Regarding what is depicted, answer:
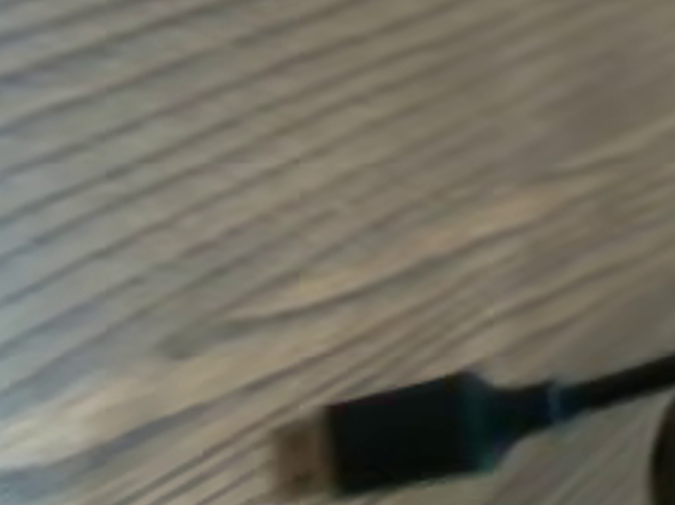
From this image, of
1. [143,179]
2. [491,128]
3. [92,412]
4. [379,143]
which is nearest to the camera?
[92,412]

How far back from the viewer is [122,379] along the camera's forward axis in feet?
0.637

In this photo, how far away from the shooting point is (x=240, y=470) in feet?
0.678

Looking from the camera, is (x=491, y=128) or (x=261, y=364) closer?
(x=261, y=364)

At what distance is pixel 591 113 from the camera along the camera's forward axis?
33.8 centimetres

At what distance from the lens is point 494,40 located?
306 mm

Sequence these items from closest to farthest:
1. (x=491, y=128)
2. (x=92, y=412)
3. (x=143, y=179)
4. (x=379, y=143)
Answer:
1. (x=92, y=412)
2. (x=143, y=179)
3. (x=379, y=143)
4. (x=491, y=128)

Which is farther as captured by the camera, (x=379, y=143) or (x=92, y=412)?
(x=379, y=143)

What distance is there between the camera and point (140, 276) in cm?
20.3

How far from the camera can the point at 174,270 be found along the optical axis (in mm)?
208

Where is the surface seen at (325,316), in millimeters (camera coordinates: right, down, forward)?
(-2, 15, 232)

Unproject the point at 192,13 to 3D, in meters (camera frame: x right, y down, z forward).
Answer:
(-0.031, -0.052, 0.228)

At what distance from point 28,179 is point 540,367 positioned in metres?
0.154

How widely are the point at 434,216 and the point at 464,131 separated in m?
0.032

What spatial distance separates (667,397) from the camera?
328 millimetres

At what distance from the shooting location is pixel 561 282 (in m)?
0.301

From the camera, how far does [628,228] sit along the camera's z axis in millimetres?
336

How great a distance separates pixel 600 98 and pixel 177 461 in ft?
0.702

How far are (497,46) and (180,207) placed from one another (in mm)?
136

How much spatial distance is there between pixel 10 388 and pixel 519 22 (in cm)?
20.5

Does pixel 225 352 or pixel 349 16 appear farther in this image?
pixel 349 16

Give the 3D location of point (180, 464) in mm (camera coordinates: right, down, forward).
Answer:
(-30, 42, 197)

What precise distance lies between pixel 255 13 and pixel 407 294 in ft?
0.252
